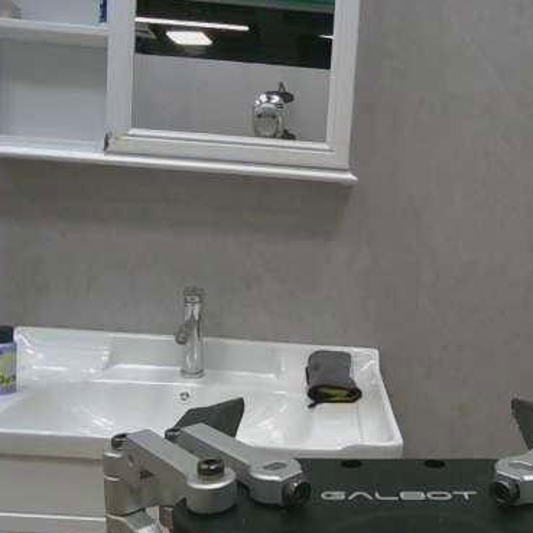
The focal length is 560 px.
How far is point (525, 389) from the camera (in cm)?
131.4
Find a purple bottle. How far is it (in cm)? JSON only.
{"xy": [3, 351], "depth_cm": 97.2}
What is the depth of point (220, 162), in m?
1.06
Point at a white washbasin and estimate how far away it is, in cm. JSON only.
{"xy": [90, 384], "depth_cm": 110.0}
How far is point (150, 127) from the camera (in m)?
1.07
